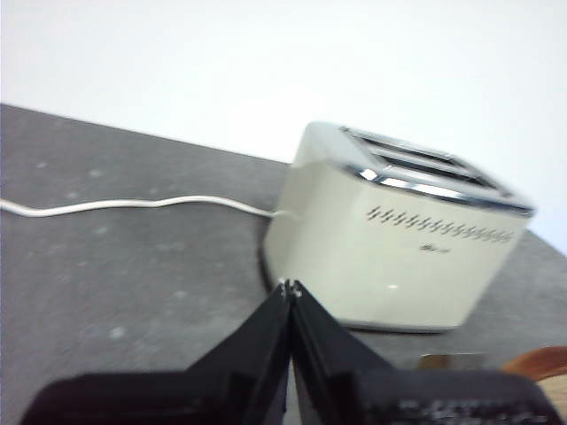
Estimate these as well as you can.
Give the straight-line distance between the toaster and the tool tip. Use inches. About 10.0 inches.
